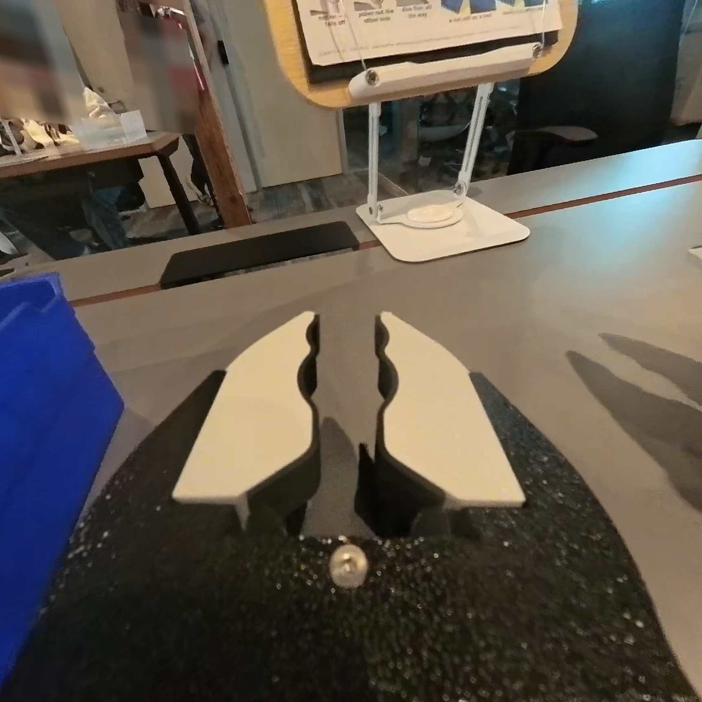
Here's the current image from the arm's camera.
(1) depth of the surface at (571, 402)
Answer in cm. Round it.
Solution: 21 cm
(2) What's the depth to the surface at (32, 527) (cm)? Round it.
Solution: 15 cm
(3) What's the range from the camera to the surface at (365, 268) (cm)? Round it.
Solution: 37 cm
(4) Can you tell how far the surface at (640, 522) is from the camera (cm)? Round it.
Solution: 15 cm
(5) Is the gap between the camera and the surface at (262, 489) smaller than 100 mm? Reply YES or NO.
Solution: YES
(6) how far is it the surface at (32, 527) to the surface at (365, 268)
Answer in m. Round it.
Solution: 0.32 m
